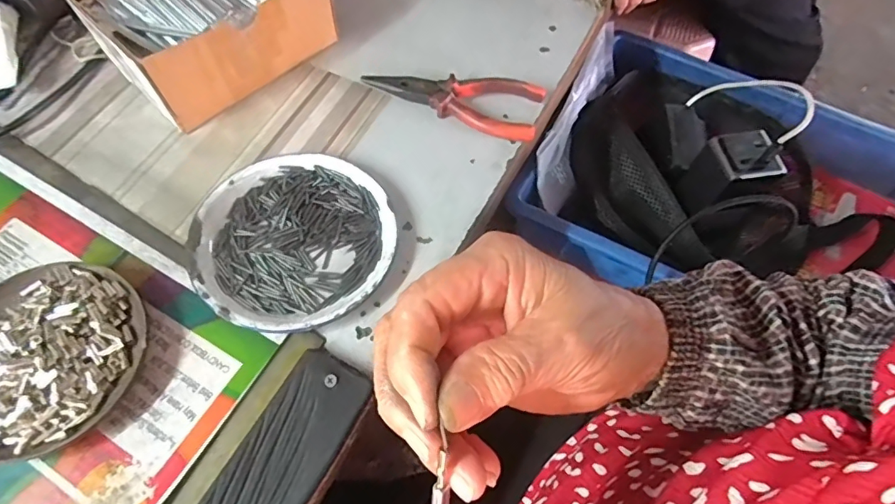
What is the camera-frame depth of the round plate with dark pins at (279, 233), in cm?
34.5
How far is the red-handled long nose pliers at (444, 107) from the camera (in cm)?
41.3
